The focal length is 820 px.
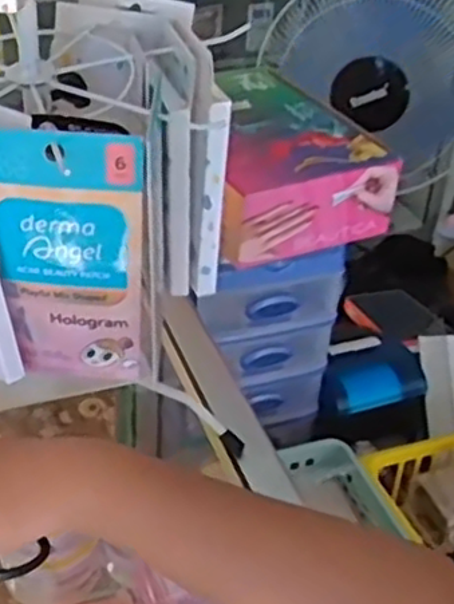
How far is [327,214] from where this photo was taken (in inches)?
24.82

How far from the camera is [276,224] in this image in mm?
616

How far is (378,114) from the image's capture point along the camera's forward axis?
4.881 feet

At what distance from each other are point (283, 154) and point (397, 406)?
0.325m

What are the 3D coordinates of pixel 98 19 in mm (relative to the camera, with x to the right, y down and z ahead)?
(-72, -158, 451)

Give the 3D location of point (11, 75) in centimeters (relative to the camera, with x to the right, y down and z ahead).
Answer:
(-10.9, -11.5, 40.3)

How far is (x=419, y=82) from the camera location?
1.895 m

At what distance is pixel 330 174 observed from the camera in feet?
2.005

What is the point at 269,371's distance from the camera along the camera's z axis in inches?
29.44

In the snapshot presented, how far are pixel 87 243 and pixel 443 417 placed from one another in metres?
0.525

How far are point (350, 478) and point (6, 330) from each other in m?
0.416

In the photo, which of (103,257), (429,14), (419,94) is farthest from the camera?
(419,94)

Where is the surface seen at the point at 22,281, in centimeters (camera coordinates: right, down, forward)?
(-10.2, -1.0, 39.8)

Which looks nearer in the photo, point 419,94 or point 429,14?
point 429,14

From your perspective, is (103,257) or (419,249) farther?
(419,249)

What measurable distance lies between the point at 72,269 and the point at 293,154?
0.955 feet

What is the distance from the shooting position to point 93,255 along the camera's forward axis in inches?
15.27

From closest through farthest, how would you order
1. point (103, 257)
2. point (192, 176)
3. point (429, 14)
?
point (103, 257)
point (192, 176)
point (429, 14)

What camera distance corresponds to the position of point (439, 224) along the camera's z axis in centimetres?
227.8

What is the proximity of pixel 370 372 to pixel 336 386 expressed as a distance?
0.169 ft

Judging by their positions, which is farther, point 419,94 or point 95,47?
point 419,94

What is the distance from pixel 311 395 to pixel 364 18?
96.0 centimetres

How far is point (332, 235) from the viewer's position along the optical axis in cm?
64.7
